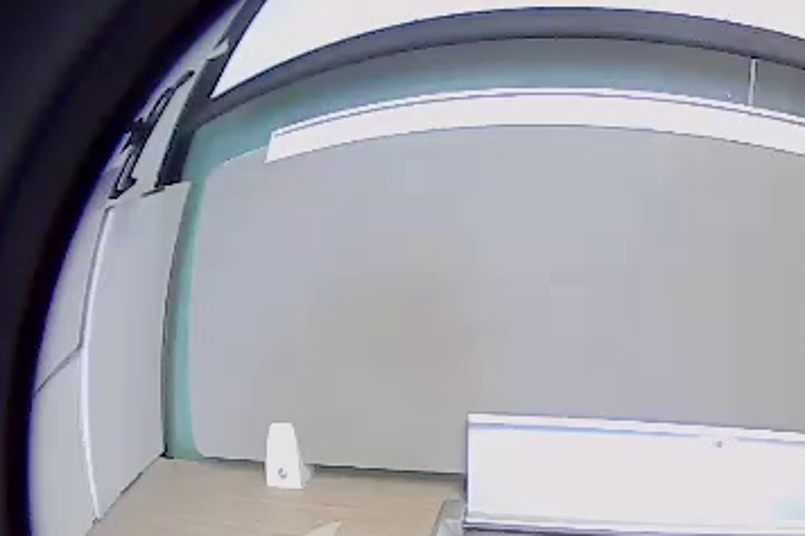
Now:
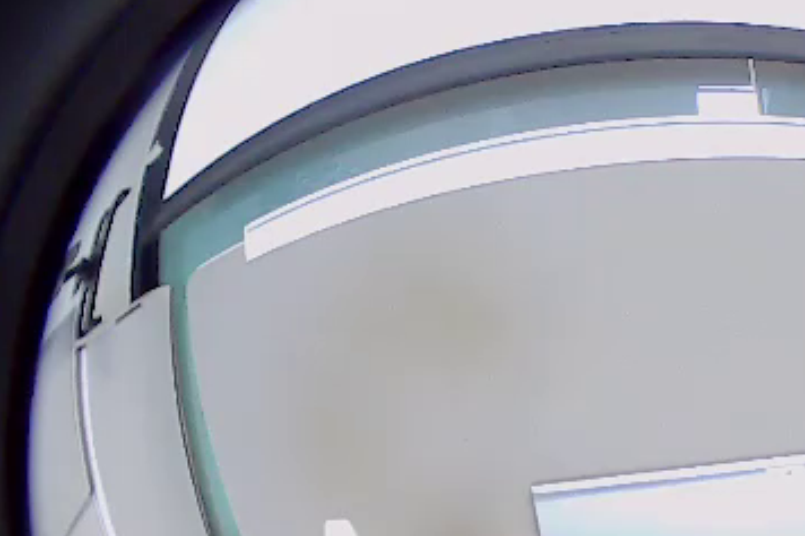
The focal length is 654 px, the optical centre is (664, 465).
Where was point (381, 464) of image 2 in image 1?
[335, 372]
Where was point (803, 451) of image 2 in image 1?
[738, 426]
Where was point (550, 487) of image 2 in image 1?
[487, 418]
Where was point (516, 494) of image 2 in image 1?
[452, 426]
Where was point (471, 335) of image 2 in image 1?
[446, 259]
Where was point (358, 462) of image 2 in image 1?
[315, 367]
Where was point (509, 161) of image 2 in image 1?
[519, 109]
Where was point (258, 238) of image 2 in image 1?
[282, 144]
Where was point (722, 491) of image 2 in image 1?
[651, 451]
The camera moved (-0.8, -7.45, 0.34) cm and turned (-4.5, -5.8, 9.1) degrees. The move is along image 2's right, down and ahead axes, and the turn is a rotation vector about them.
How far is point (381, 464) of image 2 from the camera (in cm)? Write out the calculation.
Match in image 1: (335, 372)
Lens distortion: too large to triangulate
Depth ≈ 48.7 cm
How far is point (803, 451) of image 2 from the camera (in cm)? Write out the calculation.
Match in image 1: (738, 426)
Lens distortion: small
Corrected for the turn = (738, 426) rotated by (4.5, 5.8, -9.1) degrees = (795, 356)
Shift in y = 356 − 451 = -95 px
Pixels from centre = 356 − 465 = -109 px
Depth = (focal length × move down − pixels from centre × move ahead) ÷ shift = (654 × (-7.45) − (-109) × 0.34) ÷ (-95) = (-4872.3 − (-37.06)) ÷ (-95) = -4835.24 ÷ (-95) = 50.9 cm
